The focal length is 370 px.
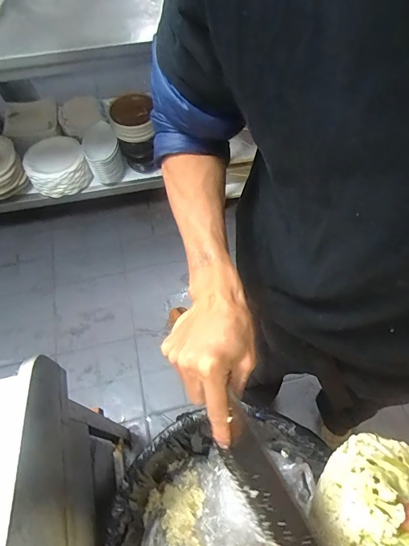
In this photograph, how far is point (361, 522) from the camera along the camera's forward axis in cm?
25.6

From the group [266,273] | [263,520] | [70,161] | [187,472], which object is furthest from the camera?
[70,161]

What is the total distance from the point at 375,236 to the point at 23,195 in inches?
62.48

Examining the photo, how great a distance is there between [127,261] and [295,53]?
57.80 inches

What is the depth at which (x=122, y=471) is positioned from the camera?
1030mm

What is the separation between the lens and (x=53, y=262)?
63.44 inches

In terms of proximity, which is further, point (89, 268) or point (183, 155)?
point (89, 268)

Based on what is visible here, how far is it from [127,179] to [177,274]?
0.467 m

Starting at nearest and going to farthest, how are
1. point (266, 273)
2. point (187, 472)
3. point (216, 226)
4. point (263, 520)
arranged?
point (263, 520) → point (216, 226) → point (266, 273) → point (187, 472)

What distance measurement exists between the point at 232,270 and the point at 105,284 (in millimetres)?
1296

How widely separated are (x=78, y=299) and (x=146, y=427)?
0.595 m

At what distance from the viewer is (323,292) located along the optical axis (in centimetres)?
34.3

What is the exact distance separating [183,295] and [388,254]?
1.280 meters

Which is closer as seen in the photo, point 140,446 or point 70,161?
point 140,446

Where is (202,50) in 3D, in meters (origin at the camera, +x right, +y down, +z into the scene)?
(-0.001, -0.176, 0.291)

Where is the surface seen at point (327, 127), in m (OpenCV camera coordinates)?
(0.076, -0.089, 0.225)

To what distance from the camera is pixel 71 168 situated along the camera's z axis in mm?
1509

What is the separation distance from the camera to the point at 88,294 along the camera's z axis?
1547mm

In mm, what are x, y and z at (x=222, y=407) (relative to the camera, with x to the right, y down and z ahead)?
(15, 115, 311)

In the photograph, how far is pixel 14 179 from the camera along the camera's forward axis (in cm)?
150.4

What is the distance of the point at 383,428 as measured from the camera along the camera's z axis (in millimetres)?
1254

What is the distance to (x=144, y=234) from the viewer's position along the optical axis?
1716 millimetres

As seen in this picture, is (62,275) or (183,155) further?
(62,275)
